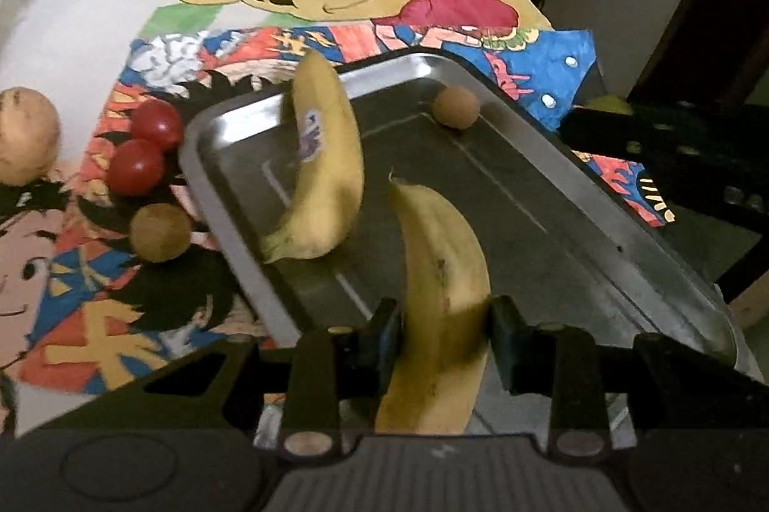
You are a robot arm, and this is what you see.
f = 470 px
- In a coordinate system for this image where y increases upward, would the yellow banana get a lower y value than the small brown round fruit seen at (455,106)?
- Yes
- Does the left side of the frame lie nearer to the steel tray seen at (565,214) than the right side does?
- No
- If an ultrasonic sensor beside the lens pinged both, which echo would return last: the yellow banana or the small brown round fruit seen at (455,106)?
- The small brown round fruit
